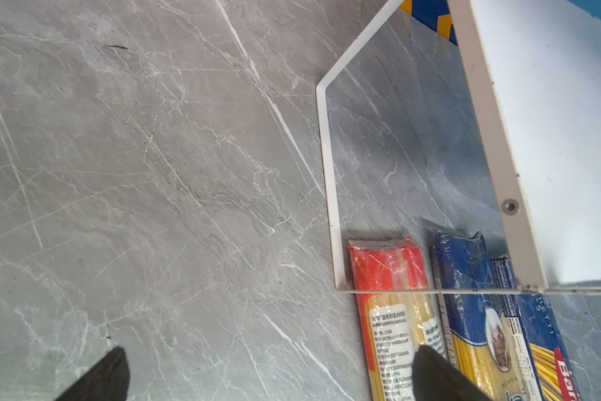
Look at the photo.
closer to gripper tips (the red bag at (x=394, y=326), the shelves at (x=588, y=144)): red bag
Aim at the Barilla bag at (x=561, y=384) image vertical direction: down
side offset the Barilla bag at (x=561, y=384) (cm; use signs: + is right): 29.9
